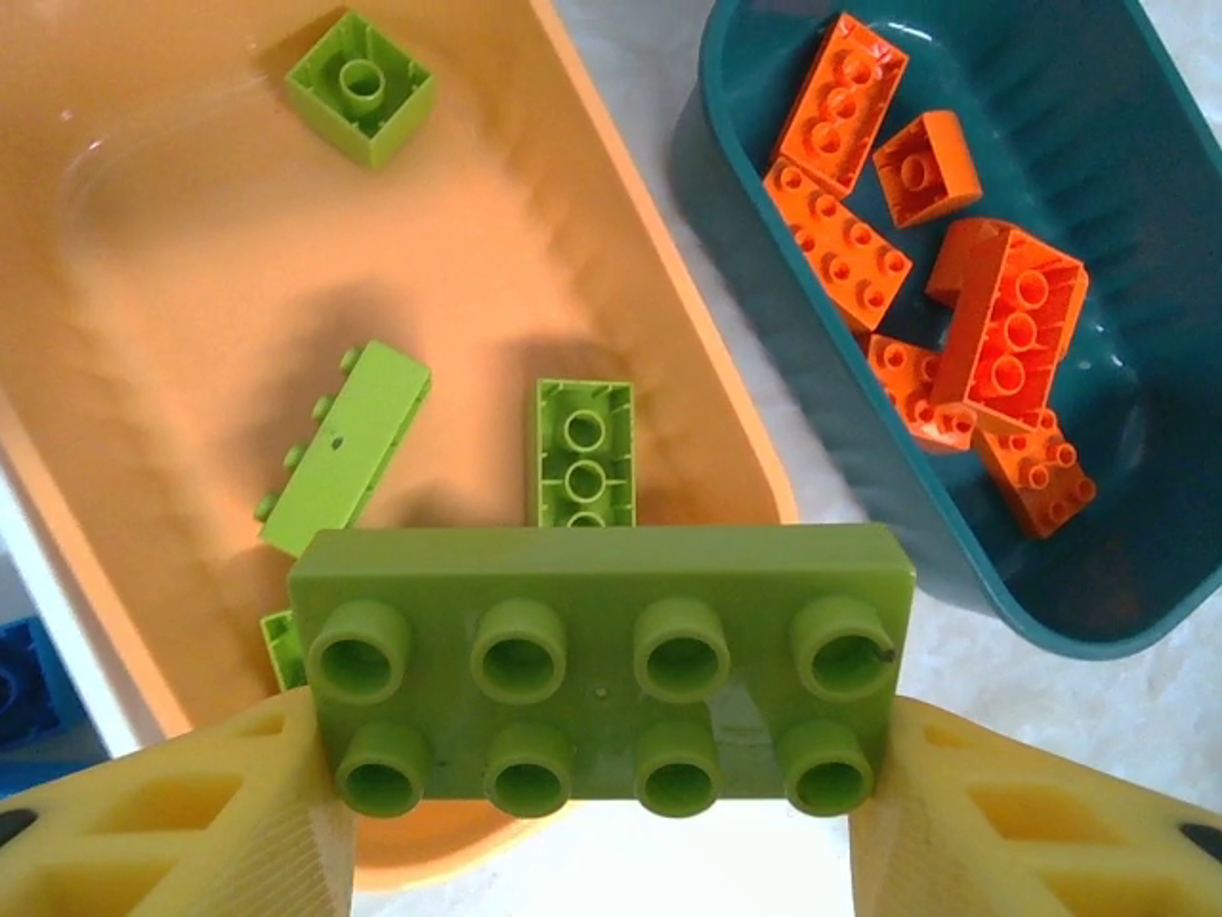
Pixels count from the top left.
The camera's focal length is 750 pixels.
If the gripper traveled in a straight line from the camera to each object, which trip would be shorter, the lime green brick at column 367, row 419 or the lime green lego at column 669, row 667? the lime green lego
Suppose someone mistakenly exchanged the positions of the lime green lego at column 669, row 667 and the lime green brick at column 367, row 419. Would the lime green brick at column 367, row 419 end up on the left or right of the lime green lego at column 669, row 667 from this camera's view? right
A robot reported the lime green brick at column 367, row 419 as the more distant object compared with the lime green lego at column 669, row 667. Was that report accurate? yes
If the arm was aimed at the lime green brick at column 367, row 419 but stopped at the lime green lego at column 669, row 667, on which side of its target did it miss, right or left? right
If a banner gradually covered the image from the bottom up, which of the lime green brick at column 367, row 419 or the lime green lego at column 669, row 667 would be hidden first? the lime green lego
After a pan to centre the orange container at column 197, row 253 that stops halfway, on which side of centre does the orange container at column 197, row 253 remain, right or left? left
